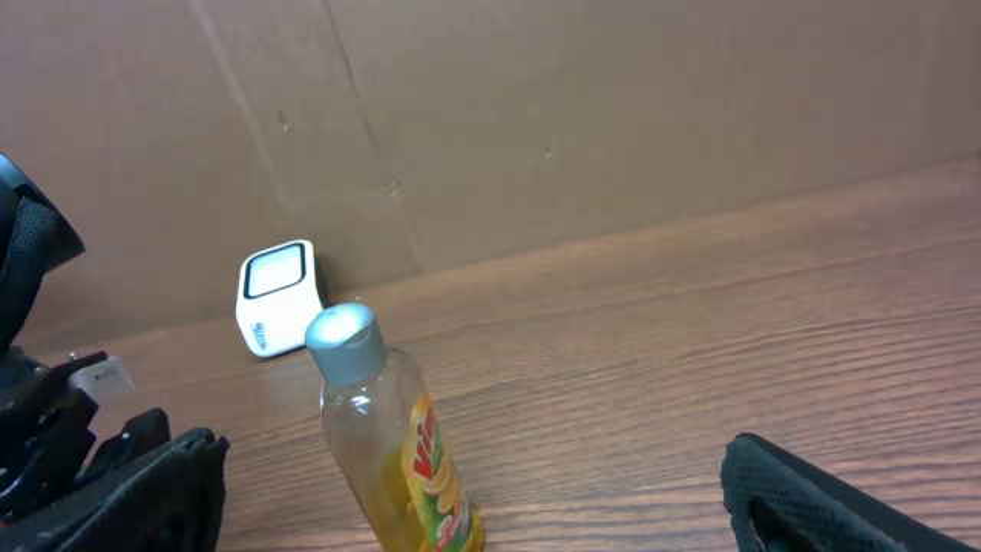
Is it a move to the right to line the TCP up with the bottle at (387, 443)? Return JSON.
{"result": false}

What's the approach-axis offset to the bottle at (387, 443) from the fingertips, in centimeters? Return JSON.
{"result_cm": 9.7}

